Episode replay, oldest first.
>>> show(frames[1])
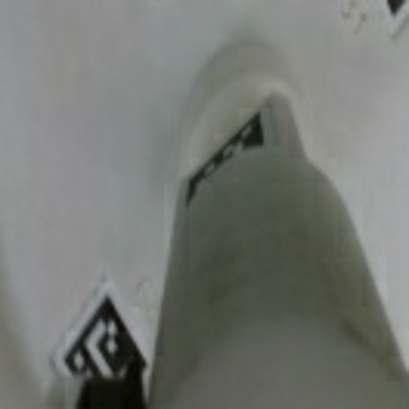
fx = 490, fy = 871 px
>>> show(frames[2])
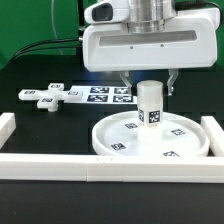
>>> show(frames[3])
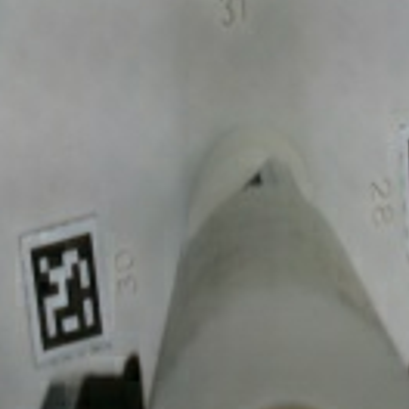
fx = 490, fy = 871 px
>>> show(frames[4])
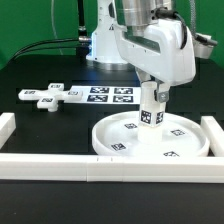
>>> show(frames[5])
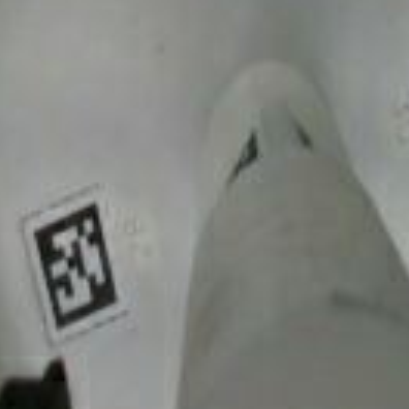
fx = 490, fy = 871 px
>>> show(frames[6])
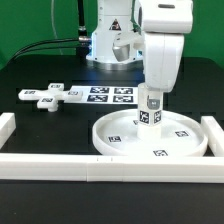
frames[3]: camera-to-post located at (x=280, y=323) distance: 2.6 inches
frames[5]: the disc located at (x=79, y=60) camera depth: 5.8 inches
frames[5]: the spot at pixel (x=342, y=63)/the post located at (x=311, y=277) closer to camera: The post located at (x=311, y=277)
